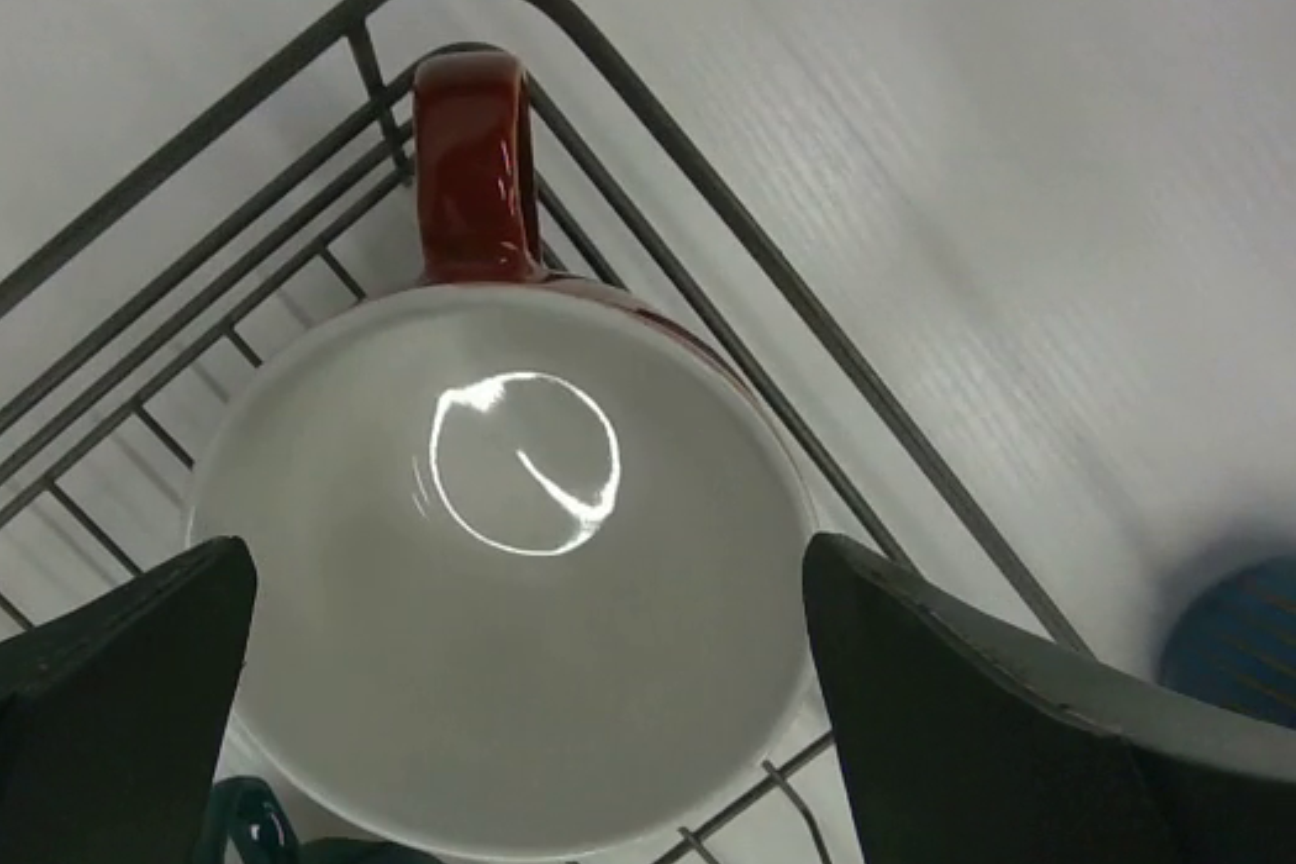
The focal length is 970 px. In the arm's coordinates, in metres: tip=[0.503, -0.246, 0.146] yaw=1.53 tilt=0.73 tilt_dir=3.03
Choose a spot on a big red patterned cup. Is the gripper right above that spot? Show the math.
Big red patterned cup: at (524, 522)
Where the gripper would land: (506, 463)
Offset right in the picture: about 0.005 m
Offset up in the picture: about -0.016 m
Picture right, in the arm's axes = (cos(yaw), sin(yaw)) = (cos(1.53), sin(1.53)) = (0.041, 0.999)
Picture up, in the arm's axes = (-sin(yaw), cos(yaw)) = (-0.999, 0.041)
Move = offset right * picture right + offset up * picture up = 0.005 * (0.041, 0.999) + (-0.016) * (-0.999, 0.041) = (0.016, 0.004) m
New position = tip + move = (0.503, -0.246) + (0.016, 0.004) = (0.519, -0.242) m
Distance to move = sqrt(0.016^2 + 0.004^2) = 0.016 m
Lined up (within 0.02 m)? 0.016 < 0.02, so yes
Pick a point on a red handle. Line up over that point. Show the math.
Red handle: at (470, 97)
Where the gripper would land: (506, 463)
Offset right in the picture: about -0.008 m
Offset up in the picture: about 0.073 m
Picture right, in the arm's axes = (cos(yaw), sin(yaw)) = (cos(1.53), sin(1.53)) = (0.041, 0.999)
Picture up, in the arm's axes = (-sin(yaw), cos(yaw)) = (-0.999, 0.041)
Move = offset right * picture right + offset up * picture up = -0.008 * (0.041, 0.999) + 0.073 * (-0.999, 0.041) = (-0.073, -0.005) m
New position = tip + move = (0.503, -0.246) + (-0.073, -0.005) = (0.430, -0.251) m
Distance to move = sqrt((-0.073)^2 + (-0.005)^2) = 0.073 m
Lined up before moving (within 0.02 m)? 0.073 >= 0.02, so no
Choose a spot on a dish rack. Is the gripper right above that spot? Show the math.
Dish rack: at (20, 455)
Where the gripper would land: (506, 463)
Offset right in the picture: about -0.126 m
Offset up in the picture: about 0.000 m
Picture right, in the arm's axes = (cos(yaw), sin(yaw)) = (cos(1.53), sin(1.53)) = (0.041, 0.999)
Picture up, in the arm's axes = (-sin(yaw), cos(yaw)) = (-0.999, 0.041)
Move = offset right * picture right + offset up * picture up = -0.126 * (0.041, 0.999) + 0.000 * (-0.999, 0.041) = (-0.005, -0.126) m
New position = tip + move = (0.503, -0.246) + (-0.005, -0.126) = (0.498, -0.372) m
Distance to move = sqrt((-0.005)^2 + (-0.126)^2) = 0.126 m
Lined up (within 0.02 m)? 0.126 >= 0.02, so no
